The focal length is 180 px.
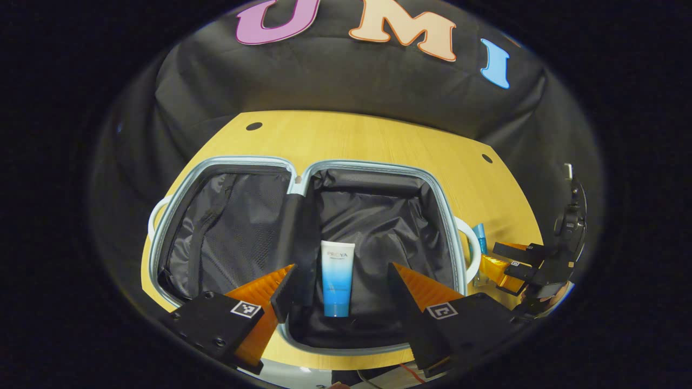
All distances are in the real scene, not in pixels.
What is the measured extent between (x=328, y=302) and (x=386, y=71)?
62.4 cm

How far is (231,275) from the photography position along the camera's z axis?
16.7 cm

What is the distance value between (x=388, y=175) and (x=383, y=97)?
37.2 cm

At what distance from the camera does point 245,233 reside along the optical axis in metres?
0.211

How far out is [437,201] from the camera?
0.841 feet

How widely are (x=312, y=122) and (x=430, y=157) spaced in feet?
1.210

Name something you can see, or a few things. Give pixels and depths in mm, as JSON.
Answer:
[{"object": "open suitcase", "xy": [306, 209], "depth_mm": 226}, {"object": "blue-and-white tube", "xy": [337, 279], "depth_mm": 207}]

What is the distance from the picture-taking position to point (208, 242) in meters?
0.188

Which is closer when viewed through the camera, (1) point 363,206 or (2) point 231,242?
(2) point 231,242

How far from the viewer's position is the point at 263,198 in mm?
249

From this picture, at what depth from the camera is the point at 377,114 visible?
0.528 meters

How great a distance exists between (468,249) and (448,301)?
0.869 ft

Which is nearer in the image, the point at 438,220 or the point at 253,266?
the point at 253,266

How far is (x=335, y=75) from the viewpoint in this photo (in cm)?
39.2

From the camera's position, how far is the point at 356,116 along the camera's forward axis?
528 millimetres

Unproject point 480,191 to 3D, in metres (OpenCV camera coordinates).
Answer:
(0.377, -0.022, 0.375)

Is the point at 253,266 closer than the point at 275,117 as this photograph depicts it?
Yes

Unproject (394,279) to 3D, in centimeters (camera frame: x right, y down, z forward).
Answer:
(4.0, 7.4, 12.1)
